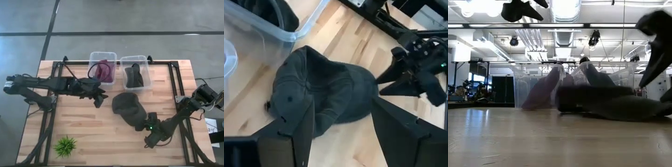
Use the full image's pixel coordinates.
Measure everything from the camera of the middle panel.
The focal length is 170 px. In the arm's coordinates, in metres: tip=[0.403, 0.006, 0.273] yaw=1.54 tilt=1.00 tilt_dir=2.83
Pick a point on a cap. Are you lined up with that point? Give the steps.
Cap: pixel (318, 89)
Spot straight below the gripper: (275, 160)
Error right in the image ≈ 0.065 m
Error up in the image ≈ 0.145 m
Image right, in the arm's axes = (cos(yaw), sin(yaw)) = (cos(1.54), sin(1.54)) = (0.031, 1.000)
Image up, in the arm's axes = (-sin(yaw), cos(yaw)) = (-1.000, 0.031)
Move = error right × image right + error up × image up = 0.065 × (0.031, 1.000) + 0.145 × (-1.000, 0.031) = (-0.143, 0.069) m
New position = tip + move = (0.403, 0.006) + (-0.143, 0.069) = (0.260, 0.075) m
Distance to move = √((-0.143)² + 0.069²) = 0.159 m
Lined up (within 0.02 m)? 0.159 ≥ 0.02, so no
